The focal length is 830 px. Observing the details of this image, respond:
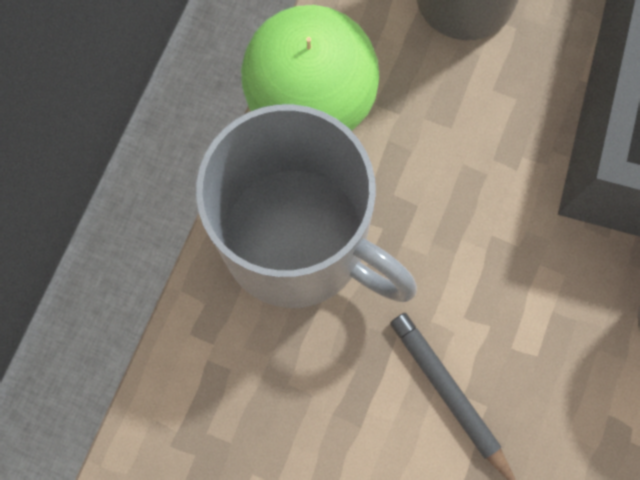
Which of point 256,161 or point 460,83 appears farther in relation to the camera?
point 460,83

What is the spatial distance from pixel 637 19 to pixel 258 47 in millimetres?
207

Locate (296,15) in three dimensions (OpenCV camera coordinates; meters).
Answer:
(-0.013, -0.124, 0.461)

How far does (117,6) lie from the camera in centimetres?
111.9

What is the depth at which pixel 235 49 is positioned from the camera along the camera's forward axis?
1.351m

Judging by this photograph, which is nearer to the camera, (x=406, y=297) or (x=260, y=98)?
(x=406, y=297)

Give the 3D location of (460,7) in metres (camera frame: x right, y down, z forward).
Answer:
(0.082, -0.136, 0.488)

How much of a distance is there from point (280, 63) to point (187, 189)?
86.7cm

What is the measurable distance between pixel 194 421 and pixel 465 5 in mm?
287

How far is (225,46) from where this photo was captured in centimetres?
135.2

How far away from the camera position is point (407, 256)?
19.69 inches

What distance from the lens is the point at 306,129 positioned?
436mm

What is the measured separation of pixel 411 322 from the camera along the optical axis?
1.579 ft

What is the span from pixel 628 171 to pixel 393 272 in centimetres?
13.6

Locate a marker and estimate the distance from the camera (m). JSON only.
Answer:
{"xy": [451, 393], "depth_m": 0.470}

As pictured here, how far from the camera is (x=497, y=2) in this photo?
0.481m

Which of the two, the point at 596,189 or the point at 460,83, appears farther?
the point at 460,83

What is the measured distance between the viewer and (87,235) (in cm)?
128.3
